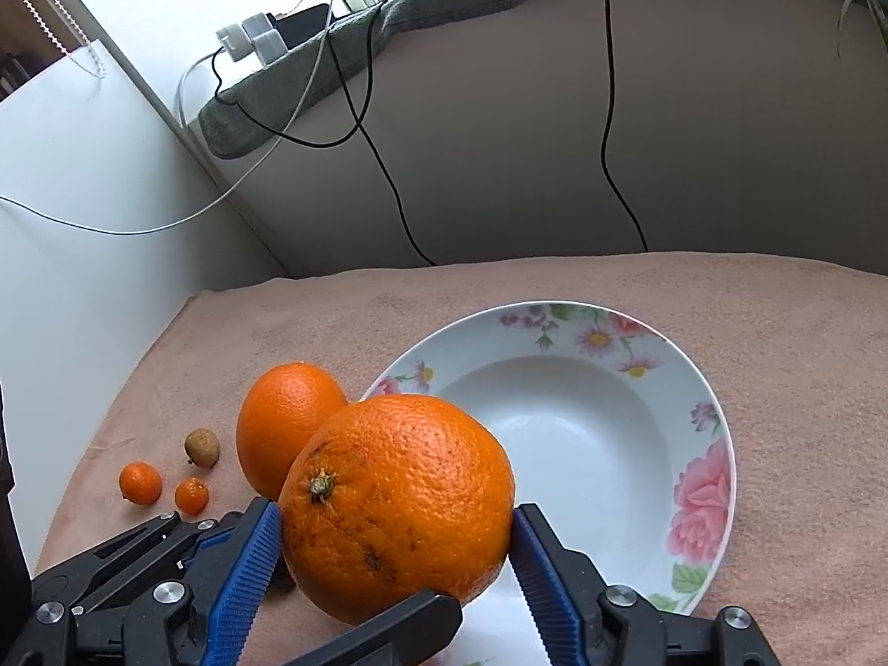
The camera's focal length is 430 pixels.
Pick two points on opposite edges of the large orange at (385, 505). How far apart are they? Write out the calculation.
Actual span ≈ 6.4 cm
Edge pixels: (283, 525), (513, 482)
Apparent span = sqrt((513 - 283)^2 + (525 - 482)^2) = 234 px
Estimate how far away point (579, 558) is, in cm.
8.8
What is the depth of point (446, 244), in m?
0.46
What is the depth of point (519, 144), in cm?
32.6
